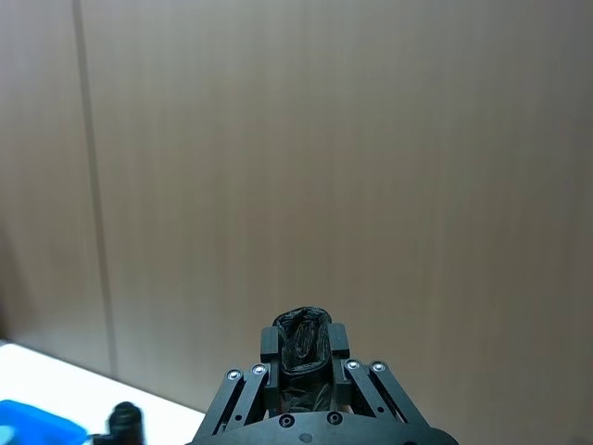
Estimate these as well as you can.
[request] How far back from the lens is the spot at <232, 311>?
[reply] Around 21.7 inches.
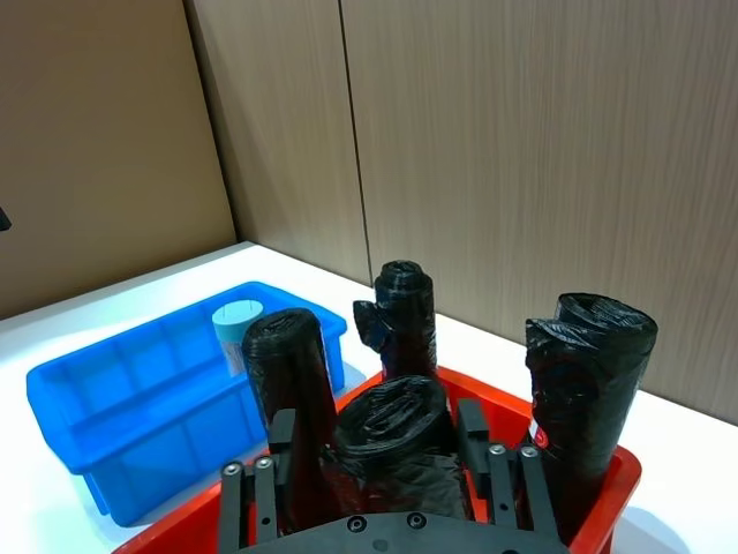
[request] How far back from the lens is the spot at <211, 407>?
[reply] Around 13.7 inches.
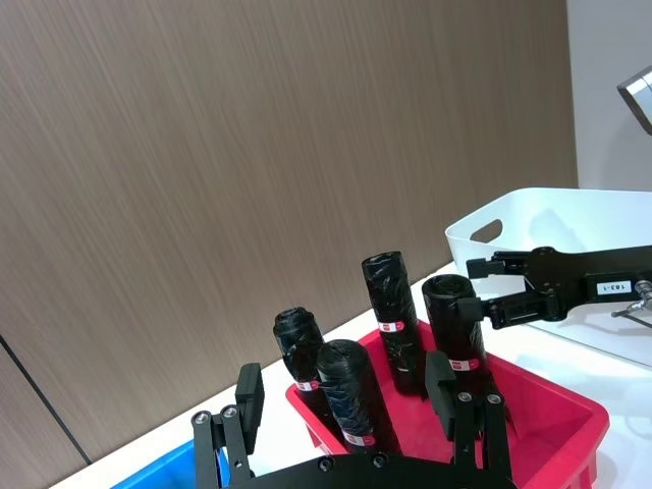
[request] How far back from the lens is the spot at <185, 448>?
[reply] Around 15.2 inches.
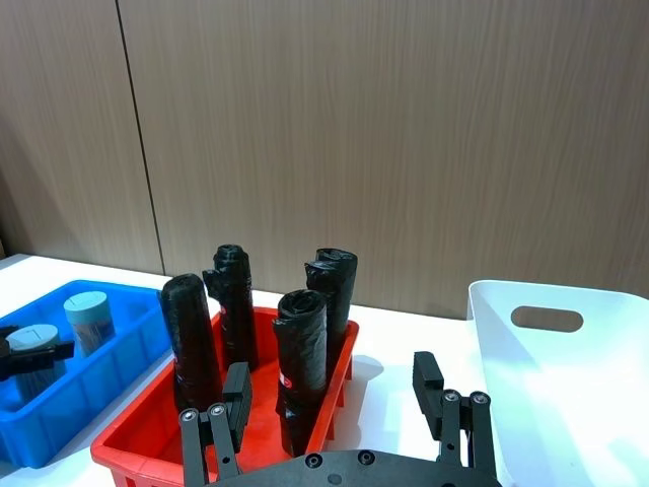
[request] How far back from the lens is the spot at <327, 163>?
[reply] Around 23.2 inches.
